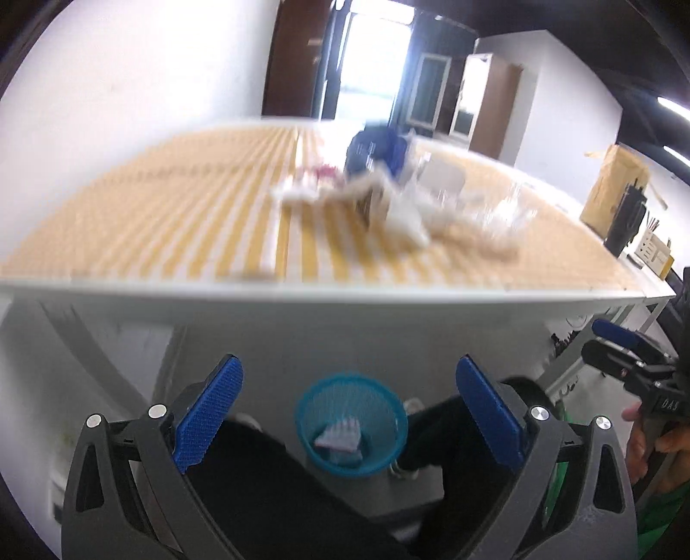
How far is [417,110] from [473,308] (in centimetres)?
356.5

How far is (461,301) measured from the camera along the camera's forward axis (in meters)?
0.186

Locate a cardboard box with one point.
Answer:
(613, 185)

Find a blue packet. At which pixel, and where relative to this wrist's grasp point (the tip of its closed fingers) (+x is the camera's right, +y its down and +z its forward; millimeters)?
(373, 149), offset (29, -192, 144)

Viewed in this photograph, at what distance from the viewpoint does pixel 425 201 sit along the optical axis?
248 mm

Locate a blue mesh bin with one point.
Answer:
[352,424]

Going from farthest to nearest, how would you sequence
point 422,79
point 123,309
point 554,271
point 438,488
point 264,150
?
point 422,79 → point 438,488 → point 264,150 → point 554,271 → point 123,309

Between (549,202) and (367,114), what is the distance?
327.4 cm

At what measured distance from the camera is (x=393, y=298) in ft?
0.569

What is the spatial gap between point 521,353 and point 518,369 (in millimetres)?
132

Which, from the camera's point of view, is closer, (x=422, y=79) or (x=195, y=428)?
(x=195, y=428)

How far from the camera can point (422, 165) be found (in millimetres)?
315

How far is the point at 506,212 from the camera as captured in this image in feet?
0.824

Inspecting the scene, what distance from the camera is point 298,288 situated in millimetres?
164

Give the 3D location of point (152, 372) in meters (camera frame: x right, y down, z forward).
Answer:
(-0.645, 0.286, 0.667)

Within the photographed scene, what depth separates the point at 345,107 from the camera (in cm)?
306.0

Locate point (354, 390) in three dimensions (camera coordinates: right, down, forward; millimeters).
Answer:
(16, 284, 685)

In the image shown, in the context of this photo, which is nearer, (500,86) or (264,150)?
(264,150)

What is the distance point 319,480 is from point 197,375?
1.843ft

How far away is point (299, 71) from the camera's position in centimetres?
176.1

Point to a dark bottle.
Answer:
(625, 220)

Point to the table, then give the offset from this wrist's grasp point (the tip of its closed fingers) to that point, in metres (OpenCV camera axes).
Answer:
(345,295), offset (-0.001, -0.029, 0.036)
